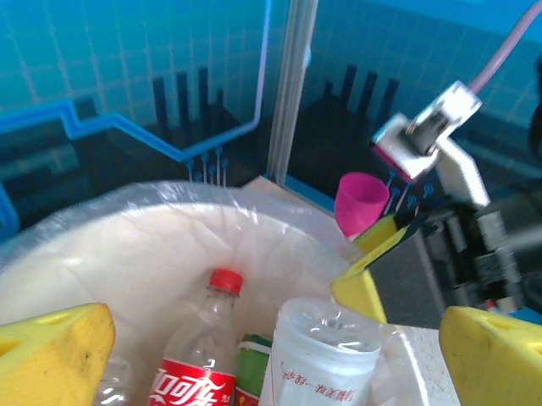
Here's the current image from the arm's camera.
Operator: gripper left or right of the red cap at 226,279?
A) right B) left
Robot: A)
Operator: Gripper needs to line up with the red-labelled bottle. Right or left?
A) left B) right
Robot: A)
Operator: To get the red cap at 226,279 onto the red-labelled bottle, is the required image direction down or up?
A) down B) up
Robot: A)
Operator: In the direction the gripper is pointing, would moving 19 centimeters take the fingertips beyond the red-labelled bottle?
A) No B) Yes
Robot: B)
